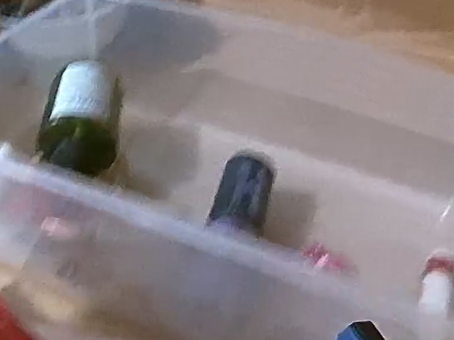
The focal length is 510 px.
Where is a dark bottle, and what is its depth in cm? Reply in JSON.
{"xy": [80, 119], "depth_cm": 24.3}
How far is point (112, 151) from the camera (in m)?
0.256
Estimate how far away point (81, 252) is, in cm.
19.3
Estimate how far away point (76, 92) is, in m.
0.254
